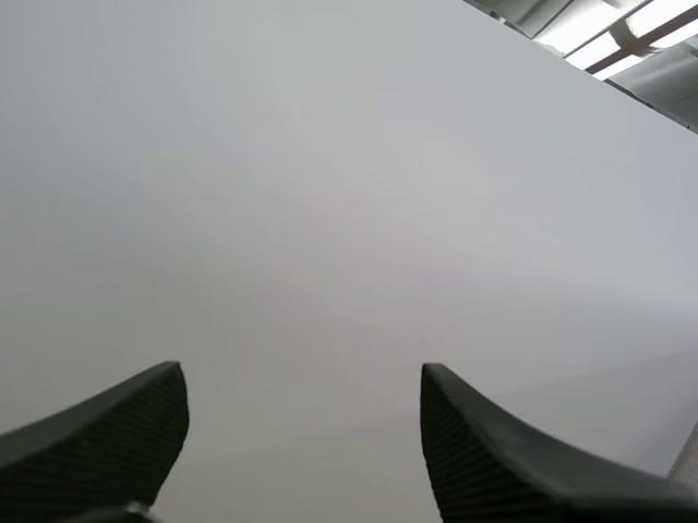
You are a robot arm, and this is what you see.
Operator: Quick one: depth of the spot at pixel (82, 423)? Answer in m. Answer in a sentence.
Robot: The range from the camera to the spot at pixel (82, 423) is 0.076 metres.
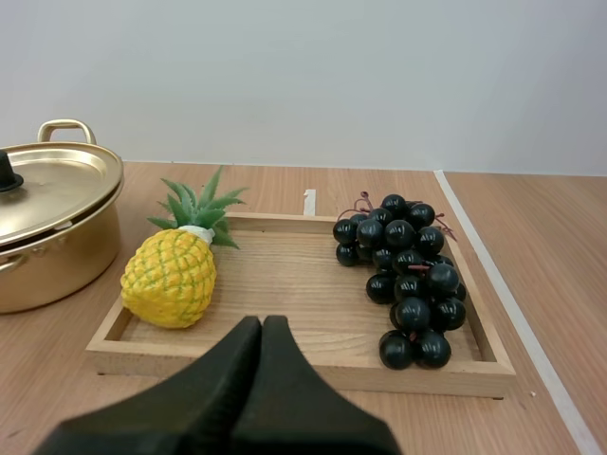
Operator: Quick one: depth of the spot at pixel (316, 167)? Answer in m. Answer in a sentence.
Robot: The range from the camera to the spot at pixel (316, 167) is 0.483 metres.
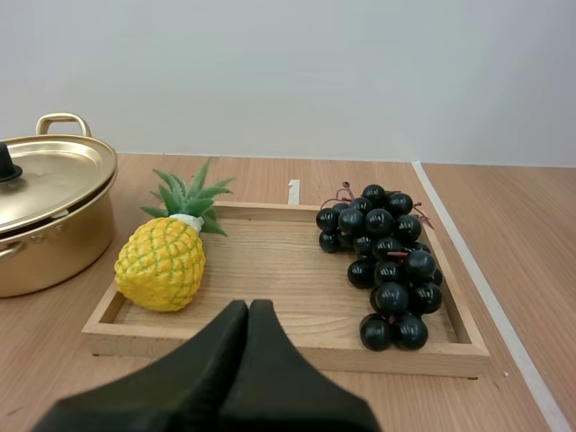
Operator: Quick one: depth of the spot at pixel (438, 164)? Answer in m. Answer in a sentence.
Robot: The range from the camera to the spot at pixel (438, 164) is 0.476 metres.
